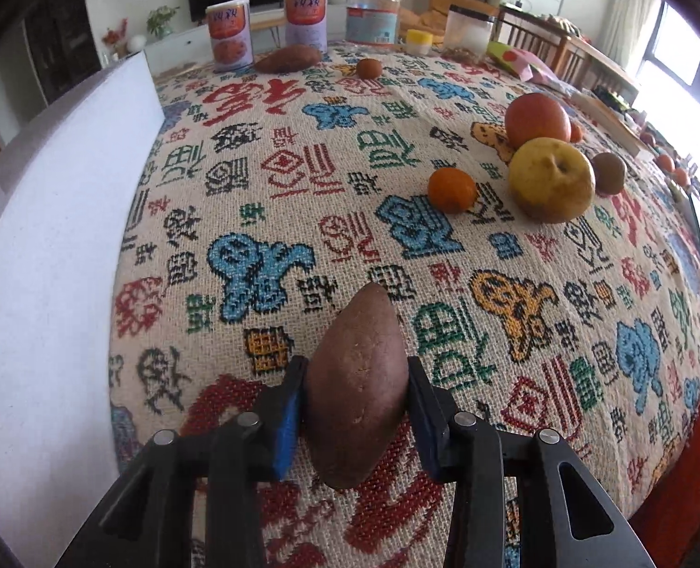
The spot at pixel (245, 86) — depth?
Its depth is about 27.9 centimeters.
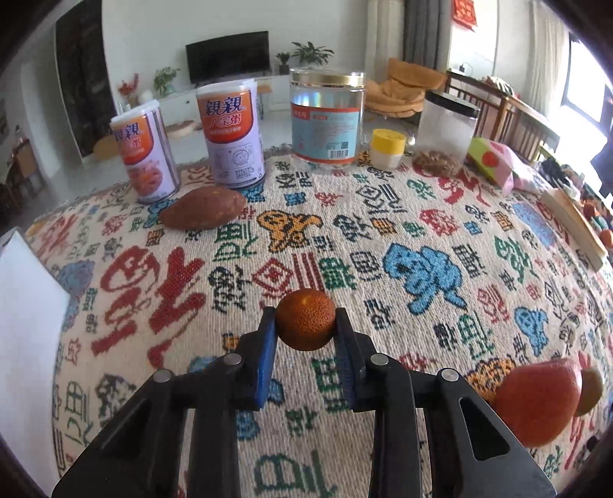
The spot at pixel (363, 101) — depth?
Its depth is about 22.1 centimeters.
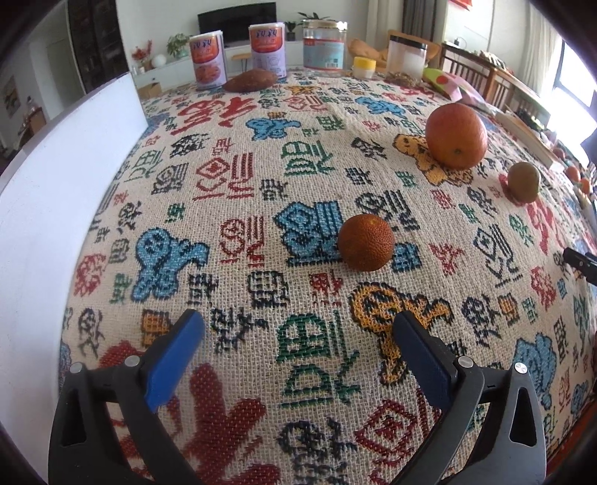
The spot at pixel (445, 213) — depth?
Its depth is about 15.1 centimeters.
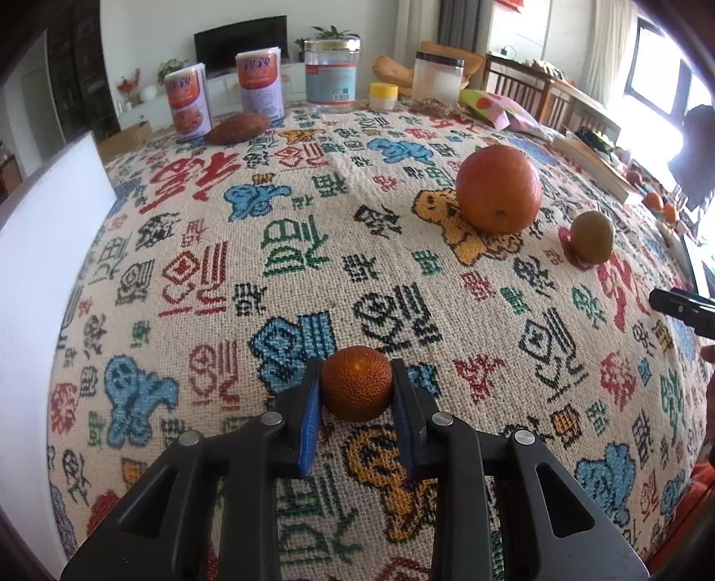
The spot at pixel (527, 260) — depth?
Its depth is about 17.8 centimeters.
